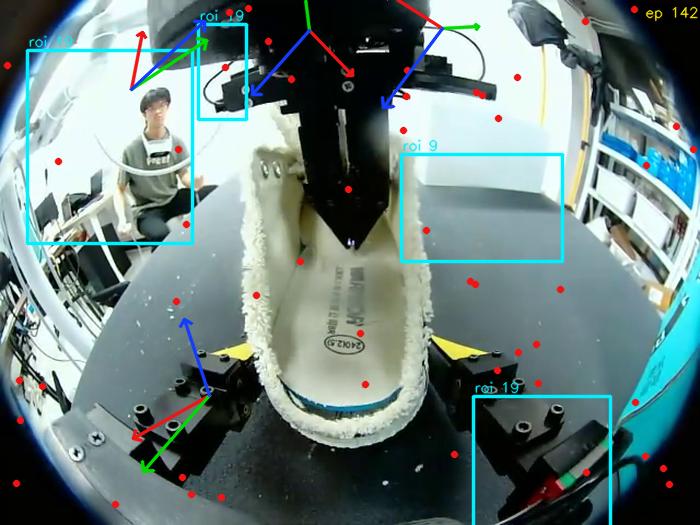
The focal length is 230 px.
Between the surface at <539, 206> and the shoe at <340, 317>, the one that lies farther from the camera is the surface at <539, 206>.
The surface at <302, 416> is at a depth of 0.06 metres.
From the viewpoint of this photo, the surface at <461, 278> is 0.17 metres away.
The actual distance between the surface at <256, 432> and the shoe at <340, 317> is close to 0.08 metres.
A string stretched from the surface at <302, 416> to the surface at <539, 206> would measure 0.44 metres.
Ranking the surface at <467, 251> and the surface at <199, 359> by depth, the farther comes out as the surface at <467, 251>.
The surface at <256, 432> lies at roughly 0.08 metres from the camera.
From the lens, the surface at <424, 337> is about 0.08 metres away.
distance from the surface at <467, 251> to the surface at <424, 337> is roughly 0.15 metres
